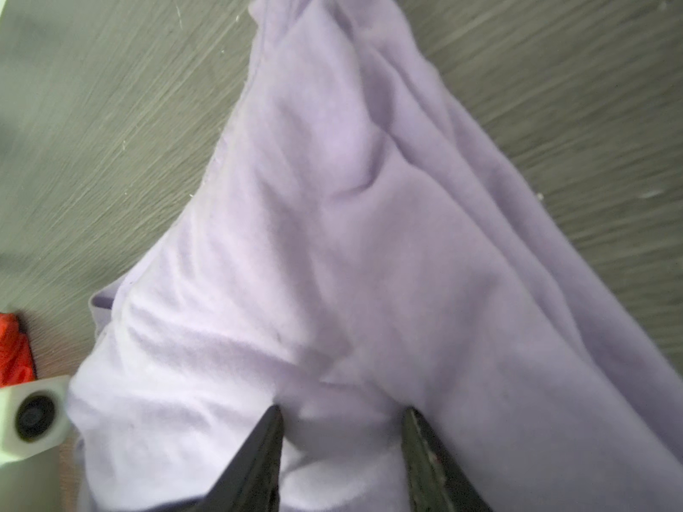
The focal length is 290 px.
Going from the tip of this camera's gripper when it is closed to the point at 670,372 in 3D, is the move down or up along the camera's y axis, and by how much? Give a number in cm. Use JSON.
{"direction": "up", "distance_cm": 2.6}

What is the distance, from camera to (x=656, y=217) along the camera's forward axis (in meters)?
0.066

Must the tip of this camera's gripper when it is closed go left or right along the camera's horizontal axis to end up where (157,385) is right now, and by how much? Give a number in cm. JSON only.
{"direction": "left", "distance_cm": 7.2}

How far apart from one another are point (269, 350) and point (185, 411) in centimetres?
4.6

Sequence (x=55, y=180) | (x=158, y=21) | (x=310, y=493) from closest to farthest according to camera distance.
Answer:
(x=310, y=493) < (x=158, y=21) < (x=55, y=180)

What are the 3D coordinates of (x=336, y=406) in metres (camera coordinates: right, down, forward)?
(-0.002, 0.043, 0.088)

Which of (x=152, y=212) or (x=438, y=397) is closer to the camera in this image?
(x=438, y=397)

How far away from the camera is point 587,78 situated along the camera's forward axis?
0.233 ft

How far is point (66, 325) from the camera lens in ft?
0.818

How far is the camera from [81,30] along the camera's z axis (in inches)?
7.97

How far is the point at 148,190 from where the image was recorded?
0.563 ft

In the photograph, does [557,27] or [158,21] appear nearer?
[557,27]

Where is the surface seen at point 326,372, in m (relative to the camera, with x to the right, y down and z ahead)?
(-0.005, 0.034, 0.089)

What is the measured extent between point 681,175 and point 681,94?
1.7cm

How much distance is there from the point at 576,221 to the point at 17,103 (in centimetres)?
44.1

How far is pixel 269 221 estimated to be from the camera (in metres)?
0.088

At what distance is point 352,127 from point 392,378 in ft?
0.221

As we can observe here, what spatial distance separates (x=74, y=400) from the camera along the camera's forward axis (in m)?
0.139

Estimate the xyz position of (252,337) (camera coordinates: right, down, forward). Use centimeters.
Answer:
(-3.0, 2.6, 9.7)

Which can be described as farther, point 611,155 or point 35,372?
point 35,372

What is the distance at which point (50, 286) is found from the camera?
0.264 meters

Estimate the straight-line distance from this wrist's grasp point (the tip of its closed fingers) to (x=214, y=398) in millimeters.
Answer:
46

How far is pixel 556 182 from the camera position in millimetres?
75

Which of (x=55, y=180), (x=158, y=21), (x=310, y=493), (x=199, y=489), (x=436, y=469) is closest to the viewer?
(x=436, y=469)

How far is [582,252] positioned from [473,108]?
4.7cm

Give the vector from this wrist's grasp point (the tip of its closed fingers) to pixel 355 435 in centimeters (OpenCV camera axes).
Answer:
(0.5, 0.0, -0.8)

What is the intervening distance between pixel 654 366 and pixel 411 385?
0.184 feet
